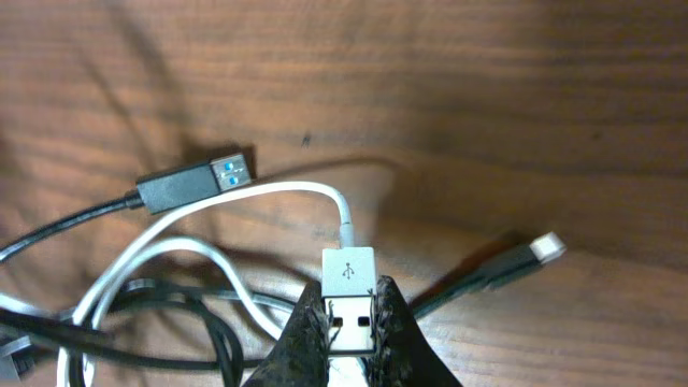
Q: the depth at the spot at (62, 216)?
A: 16.1 centimeters
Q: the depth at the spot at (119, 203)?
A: 14.9 centimeters
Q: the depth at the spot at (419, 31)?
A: 12.3 centimeters
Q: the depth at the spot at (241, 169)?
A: 13.4 centimeters
